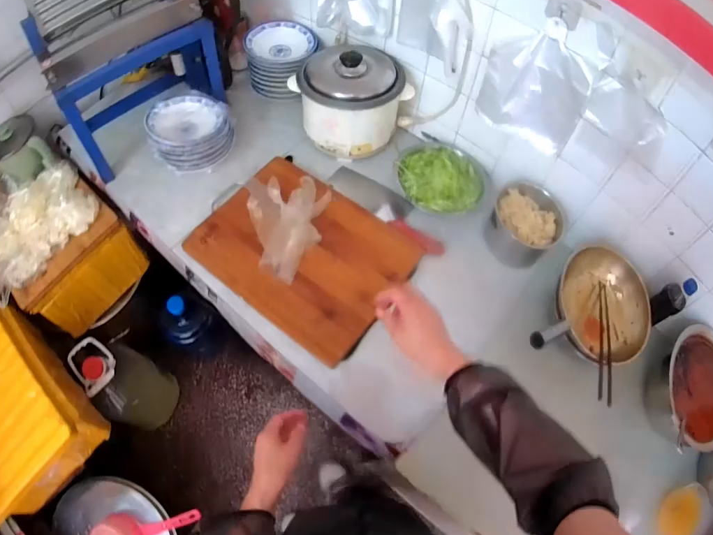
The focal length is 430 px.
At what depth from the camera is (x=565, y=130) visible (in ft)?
2.313

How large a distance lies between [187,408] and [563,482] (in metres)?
1.312

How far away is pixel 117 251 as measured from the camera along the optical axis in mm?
952

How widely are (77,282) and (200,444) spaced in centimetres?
73.3

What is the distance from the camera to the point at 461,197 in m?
0.881

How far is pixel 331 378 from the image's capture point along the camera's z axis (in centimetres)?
72.8

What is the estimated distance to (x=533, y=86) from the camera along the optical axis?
26.53 inches

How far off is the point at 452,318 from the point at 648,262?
0.437 metres

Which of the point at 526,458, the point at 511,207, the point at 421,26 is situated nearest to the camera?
the point at 526,458

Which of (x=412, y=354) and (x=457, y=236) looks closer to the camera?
(x=412, y=354)

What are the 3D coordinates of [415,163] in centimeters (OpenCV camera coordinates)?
(13.1, -22.6, 91.6)

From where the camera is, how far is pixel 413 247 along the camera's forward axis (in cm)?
83.9

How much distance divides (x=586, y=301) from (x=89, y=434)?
44.02 inches

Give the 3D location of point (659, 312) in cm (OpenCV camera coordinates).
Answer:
(61.7, 8.2, 70.4)

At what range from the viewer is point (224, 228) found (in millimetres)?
804

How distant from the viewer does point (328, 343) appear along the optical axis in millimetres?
735

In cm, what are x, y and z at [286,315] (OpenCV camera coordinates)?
(-12.2, 8.3, 73.9)

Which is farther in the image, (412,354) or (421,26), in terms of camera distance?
(421,26)

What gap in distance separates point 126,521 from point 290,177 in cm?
95.9

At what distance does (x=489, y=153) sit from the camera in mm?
890

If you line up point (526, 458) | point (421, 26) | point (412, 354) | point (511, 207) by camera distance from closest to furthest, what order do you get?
point (526, 458) < point (412, 354) < point (421, 26) < point (511, 207)

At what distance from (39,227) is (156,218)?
0.317 m

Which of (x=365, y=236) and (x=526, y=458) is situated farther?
(x=365, y=236)
